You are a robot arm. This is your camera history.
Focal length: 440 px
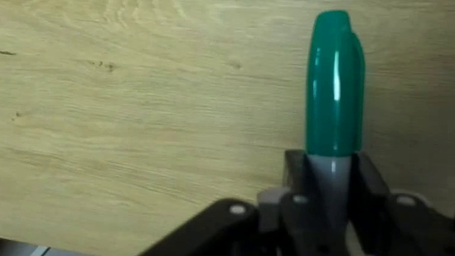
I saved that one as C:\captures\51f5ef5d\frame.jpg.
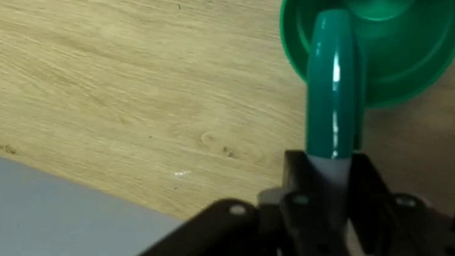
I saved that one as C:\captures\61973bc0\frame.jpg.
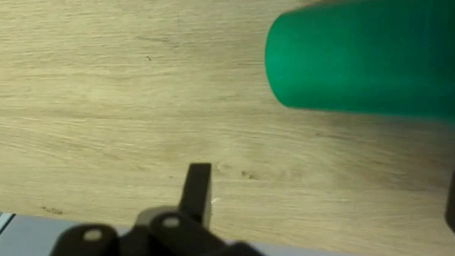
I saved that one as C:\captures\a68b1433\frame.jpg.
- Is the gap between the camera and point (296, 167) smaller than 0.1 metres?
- No
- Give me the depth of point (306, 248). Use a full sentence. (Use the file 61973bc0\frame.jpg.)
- The z-distance from the camera to point (306, 248) is 0.096 metres.
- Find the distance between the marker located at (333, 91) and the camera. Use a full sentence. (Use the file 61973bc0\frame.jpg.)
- The estimated depth of the marker located at (333, 91) from the camera is 0.151 metres.
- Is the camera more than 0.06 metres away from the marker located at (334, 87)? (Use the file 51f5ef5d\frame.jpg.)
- Yes
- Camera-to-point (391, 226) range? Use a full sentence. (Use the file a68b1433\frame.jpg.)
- Point (391, 226) lies at roughly 0.347 metres from the camera.
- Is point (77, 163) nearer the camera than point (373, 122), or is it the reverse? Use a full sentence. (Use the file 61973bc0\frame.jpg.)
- In the depth comparison of point (77, 163) and point (373, 122), the closer one is point (373, 122).
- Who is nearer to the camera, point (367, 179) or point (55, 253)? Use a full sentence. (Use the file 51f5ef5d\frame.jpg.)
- For point (367, 179) versus point (55, 253), closer to the camera is point (367, 179).
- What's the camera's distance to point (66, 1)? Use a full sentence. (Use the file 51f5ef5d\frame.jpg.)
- The camera sees point (66, 1) at a depth of 0.412 metres.
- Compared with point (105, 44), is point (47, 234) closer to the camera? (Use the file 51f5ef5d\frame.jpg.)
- No
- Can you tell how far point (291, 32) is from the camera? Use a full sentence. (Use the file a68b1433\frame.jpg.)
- The estimated depth of point (291, 32) from the camera is 0.225 metres.
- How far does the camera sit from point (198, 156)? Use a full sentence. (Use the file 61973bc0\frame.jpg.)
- Point (198, 156) sits 0.378 metres from the camera.
